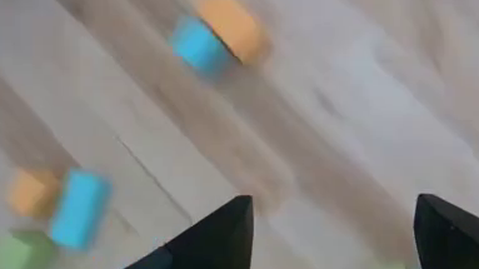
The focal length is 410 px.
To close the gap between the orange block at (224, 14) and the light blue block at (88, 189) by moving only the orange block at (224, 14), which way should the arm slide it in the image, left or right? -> left
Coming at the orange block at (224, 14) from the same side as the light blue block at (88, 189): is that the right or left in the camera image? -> left
